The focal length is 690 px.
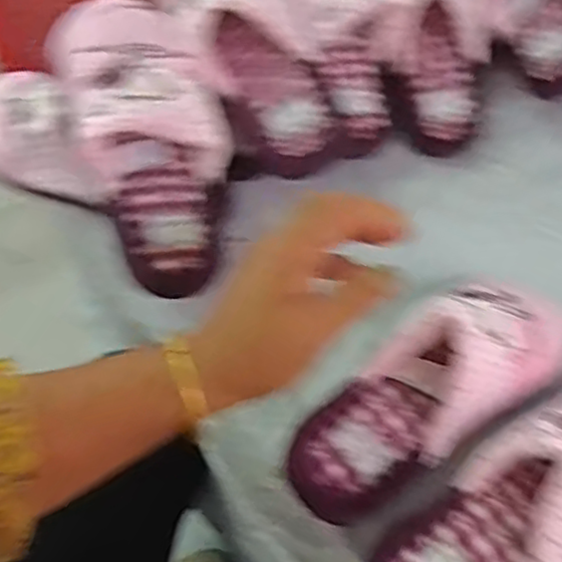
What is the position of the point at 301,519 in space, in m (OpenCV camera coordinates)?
(0.014, 0.160, 0.459)

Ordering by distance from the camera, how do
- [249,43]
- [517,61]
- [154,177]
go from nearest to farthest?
[154,177] → [249,43] → [517,61]

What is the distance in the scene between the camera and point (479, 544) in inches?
15.97

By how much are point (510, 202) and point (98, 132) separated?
1.176 ft

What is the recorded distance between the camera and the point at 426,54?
615mm

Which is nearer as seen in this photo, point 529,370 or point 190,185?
point 529,370

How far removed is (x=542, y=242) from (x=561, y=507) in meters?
0.28

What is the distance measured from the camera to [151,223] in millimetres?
495

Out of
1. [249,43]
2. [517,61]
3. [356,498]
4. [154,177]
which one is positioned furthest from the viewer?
[517,61]

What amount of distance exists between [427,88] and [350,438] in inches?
13.82

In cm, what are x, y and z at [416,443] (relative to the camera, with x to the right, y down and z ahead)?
(8.7, 10.4, 43.4)

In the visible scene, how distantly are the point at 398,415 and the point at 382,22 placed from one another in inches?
13.62

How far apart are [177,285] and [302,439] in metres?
0.15

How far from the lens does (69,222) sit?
118.3 cm

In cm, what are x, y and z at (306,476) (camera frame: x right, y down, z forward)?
(1.6, 12.0, 42.1)

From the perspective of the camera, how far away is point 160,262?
49.1cm

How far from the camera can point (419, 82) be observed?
624 mm

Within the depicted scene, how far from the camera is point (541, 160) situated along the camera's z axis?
61.9cm

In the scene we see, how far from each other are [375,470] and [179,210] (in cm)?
23.4

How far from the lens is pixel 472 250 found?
1.955ft

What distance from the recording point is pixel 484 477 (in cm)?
41.9

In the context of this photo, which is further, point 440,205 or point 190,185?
point 440,205
